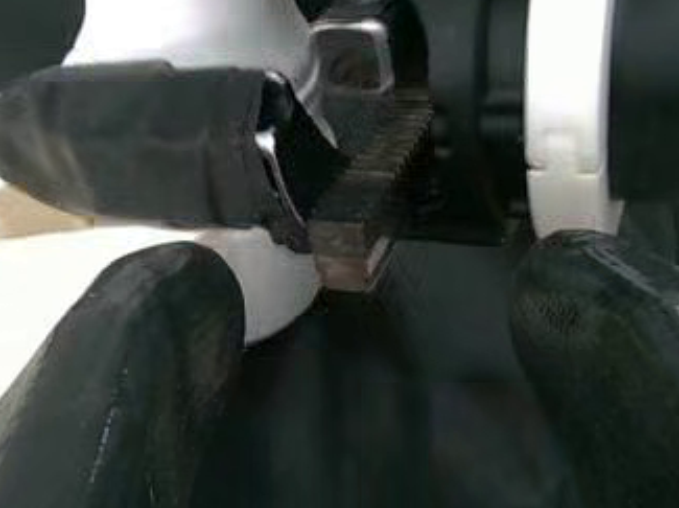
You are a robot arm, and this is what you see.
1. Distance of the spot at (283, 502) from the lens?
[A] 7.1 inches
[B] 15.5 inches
A
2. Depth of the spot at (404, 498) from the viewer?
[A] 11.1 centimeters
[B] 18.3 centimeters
B
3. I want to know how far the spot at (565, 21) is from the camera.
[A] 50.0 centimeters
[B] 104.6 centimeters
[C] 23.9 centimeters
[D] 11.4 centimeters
D
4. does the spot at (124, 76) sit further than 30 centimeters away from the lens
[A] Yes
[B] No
B
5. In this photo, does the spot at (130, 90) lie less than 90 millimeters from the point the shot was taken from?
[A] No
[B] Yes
A
